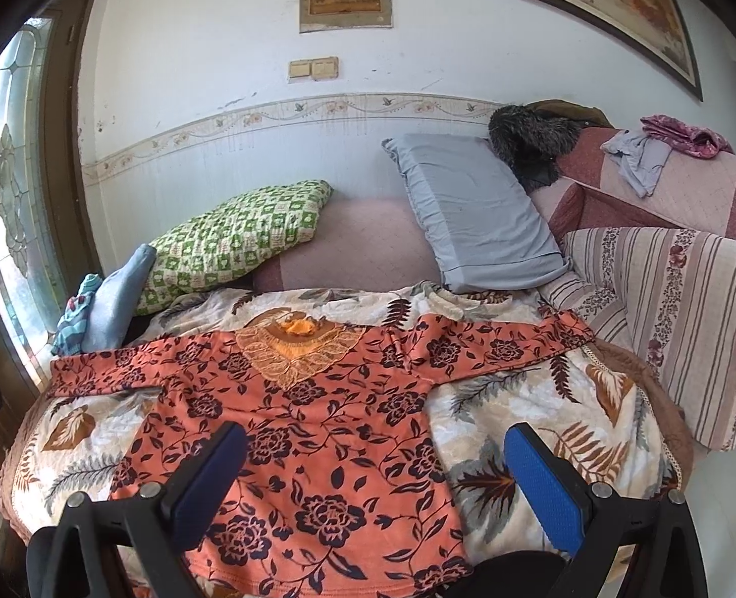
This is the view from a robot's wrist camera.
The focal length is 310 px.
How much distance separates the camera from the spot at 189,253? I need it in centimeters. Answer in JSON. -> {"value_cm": 73.0}
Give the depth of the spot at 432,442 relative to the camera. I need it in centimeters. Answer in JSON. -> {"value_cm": 38.9}
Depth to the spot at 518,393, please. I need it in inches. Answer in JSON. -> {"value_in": 18.9}
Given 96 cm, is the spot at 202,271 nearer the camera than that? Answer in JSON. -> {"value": true}
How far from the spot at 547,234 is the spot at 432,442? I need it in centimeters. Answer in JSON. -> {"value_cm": 69.8}
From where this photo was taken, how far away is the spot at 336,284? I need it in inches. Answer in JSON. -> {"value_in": 33.9}
